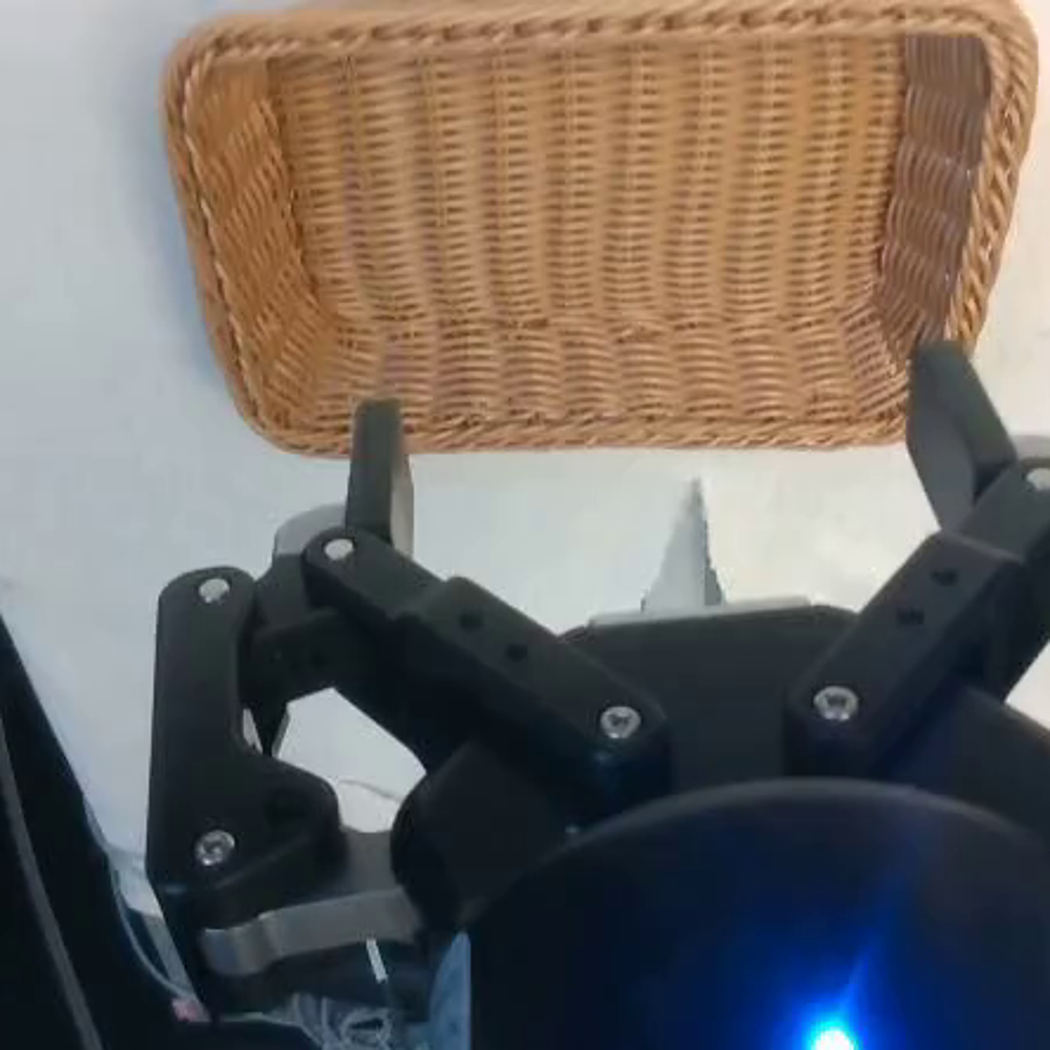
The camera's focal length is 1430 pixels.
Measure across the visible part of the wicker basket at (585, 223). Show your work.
Actual size ≈ 29.7 cm
Edges: (188, 225), (1006, 225)
Size in the image = 1006 − 188 = 818 px
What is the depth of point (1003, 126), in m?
0.50
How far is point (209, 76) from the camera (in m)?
0.49
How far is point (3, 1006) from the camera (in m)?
1.45
